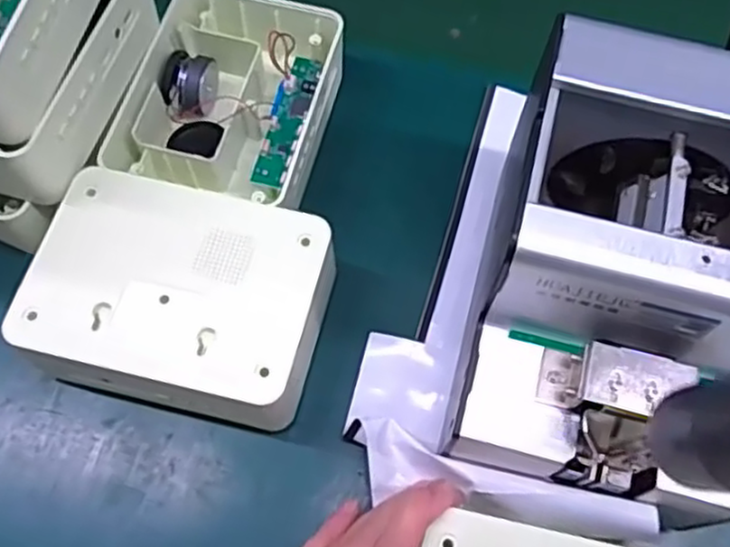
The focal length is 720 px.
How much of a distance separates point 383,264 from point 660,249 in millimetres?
182

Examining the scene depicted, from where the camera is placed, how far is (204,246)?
1.189 feet

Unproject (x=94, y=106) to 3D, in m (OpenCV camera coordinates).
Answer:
(-0.141, -0.088, 0.380)

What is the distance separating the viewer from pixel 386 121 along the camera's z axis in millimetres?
462

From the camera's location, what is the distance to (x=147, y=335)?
1.126 feet

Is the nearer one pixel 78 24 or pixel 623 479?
pixel 623 479

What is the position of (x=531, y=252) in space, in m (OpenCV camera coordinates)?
(0.062, -0.008, 0.267)

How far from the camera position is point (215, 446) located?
37.8cm

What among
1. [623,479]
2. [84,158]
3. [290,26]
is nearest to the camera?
[623,479]

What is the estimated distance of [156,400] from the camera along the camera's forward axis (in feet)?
1.188

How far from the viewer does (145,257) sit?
359mm

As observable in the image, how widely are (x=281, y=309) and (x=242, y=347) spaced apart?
26 mm

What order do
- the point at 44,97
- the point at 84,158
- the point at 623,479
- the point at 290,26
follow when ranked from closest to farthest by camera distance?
the point at 623,479 → the point at 44,97 → the point at 84,158 → the point at 290,26

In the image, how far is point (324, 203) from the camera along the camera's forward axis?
0.432 m

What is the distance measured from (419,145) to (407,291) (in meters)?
0.103

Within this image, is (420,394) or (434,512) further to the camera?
(420,394)

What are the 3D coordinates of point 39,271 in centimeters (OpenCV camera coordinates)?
(-16.0, -0.1, 35.7)

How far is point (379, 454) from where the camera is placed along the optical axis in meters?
0.355

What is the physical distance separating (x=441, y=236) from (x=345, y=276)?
2.50 inches

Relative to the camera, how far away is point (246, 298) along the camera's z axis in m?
0.353

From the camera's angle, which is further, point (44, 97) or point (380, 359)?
point (380, 359)

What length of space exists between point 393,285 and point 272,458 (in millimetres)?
116

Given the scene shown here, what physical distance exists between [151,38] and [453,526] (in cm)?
31.4
